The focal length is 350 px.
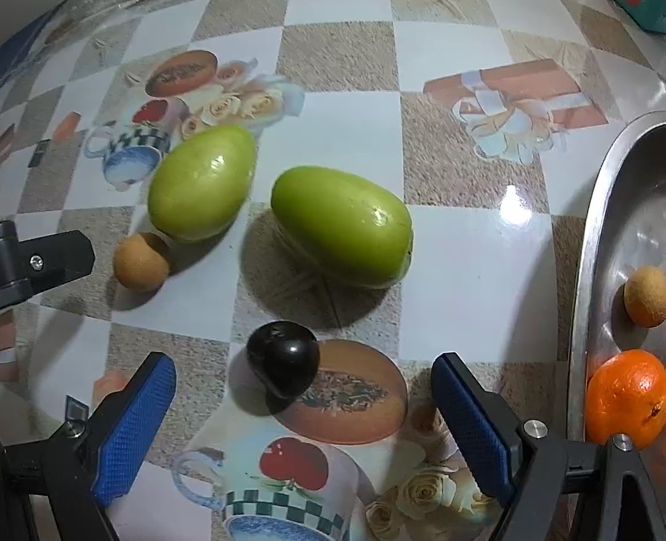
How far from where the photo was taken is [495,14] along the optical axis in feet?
0.527

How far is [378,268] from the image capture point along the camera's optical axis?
10.8 centimetres

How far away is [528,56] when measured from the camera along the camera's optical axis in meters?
0.150

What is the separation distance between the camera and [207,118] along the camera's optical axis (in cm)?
16.6

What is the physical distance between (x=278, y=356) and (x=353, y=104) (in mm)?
120

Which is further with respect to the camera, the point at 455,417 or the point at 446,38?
the point at 446,38

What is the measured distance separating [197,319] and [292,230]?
61 millimetres

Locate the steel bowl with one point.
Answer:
(605, 187)

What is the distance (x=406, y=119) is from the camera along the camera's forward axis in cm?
15.0

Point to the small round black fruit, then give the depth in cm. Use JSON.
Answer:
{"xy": [282, 365], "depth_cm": 11.0}

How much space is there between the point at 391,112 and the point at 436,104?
23 millimetres

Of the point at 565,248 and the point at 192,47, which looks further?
the point at 192,47

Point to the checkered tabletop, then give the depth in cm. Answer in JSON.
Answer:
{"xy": [335, 10], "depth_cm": 17.5}

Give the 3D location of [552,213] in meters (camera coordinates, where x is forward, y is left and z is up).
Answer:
(0.131, -0.097, 0.024)

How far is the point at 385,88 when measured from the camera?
0.511 feet

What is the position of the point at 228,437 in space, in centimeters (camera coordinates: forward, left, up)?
(12.5, 4.1, -6.8)

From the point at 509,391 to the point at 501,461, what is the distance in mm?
60

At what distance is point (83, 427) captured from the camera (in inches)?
2.48

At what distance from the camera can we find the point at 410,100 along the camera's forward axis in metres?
0.152

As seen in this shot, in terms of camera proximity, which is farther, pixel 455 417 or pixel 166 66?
pixel 166 66
